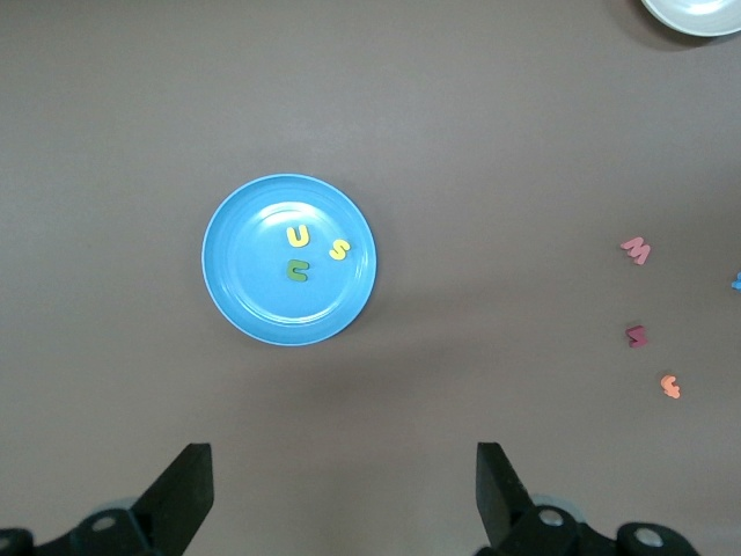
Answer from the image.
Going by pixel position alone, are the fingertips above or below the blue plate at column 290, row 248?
below
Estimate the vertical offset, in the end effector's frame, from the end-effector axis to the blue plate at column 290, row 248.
up: 7.1 cm
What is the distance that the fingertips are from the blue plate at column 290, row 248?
38.6 cm
